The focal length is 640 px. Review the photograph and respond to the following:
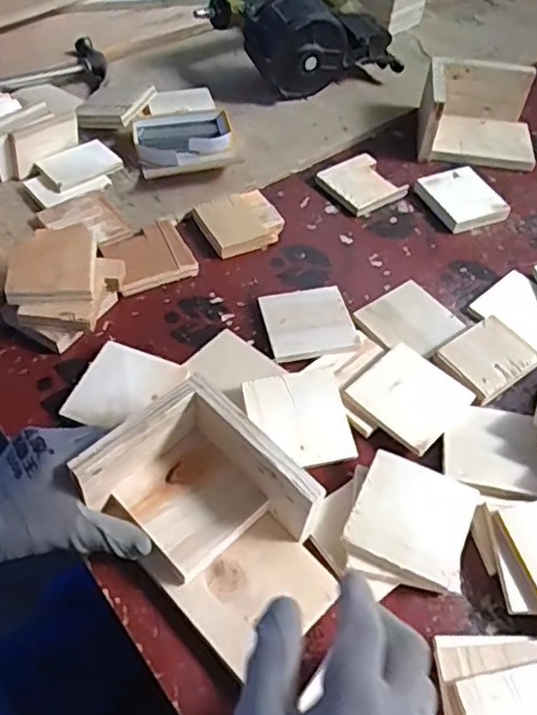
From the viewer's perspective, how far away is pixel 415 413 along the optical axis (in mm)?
602

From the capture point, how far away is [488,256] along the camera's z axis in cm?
75.8

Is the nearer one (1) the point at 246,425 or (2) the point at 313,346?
(1) the point at 246,425

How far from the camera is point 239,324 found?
67.1 cm

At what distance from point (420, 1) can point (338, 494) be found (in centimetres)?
88.2

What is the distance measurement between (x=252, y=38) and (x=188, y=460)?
62.3 cm

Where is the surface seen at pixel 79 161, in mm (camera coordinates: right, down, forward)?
(-228, -236, 756)

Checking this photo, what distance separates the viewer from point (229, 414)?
0.50 metres

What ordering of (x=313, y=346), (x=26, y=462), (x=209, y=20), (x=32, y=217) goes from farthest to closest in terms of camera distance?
(x=209, y=20), (x=32, y=217), (x=313, y=346), (x=26, y=462)

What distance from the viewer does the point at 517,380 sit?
2.098 feet

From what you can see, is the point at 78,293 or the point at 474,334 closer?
the point at 78,293

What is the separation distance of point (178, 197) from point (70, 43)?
335mm

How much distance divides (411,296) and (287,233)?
167 millimetres

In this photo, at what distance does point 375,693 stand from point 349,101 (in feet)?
2.71

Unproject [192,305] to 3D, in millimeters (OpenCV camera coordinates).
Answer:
(-81, -56, 675)

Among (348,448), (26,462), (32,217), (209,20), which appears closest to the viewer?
(26,462)

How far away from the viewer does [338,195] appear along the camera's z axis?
0.81m

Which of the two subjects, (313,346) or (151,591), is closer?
(151,591)

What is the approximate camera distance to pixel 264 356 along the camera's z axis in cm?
63.6

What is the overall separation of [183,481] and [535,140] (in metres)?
0.71

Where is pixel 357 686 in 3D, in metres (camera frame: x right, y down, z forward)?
(0.041, 0.152, 0.304)

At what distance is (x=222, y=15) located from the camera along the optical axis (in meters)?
0.91

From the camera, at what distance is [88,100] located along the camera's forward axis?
828 mm
